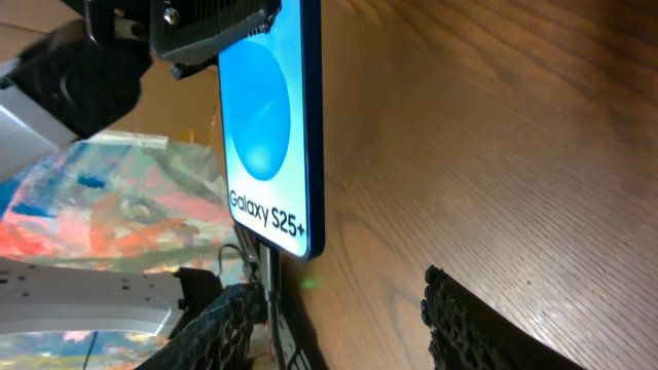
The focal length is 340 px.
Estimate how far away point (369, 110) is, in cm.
37.8
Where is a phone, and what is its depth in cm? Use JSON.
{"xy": [270, 65], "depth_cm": 11.9}
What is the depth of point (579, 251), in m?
0.209
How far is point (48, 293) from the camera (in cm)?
32.6
